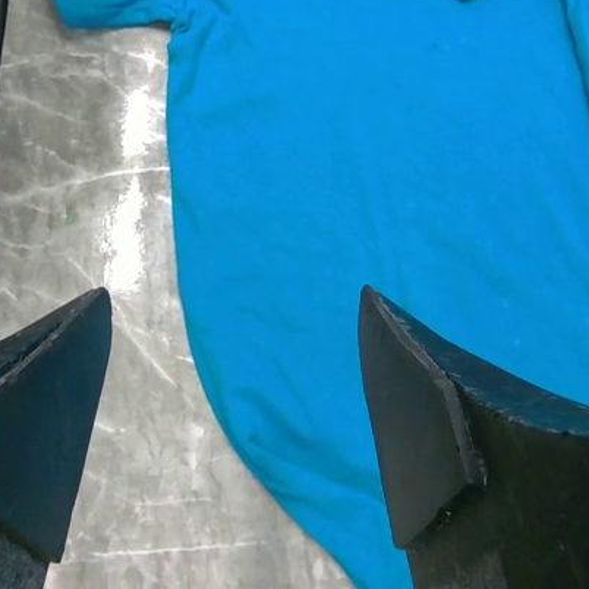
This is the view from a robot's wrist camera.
[request] What advance is still needed to bring the fingertips level with the teal-blue t-shirt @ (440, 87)? (in inches) No need to be exact. Digits only.
[reply] 8
[request] Would the gripper have to move left or right to meet the teal-blue t-shirt?
[reply] right
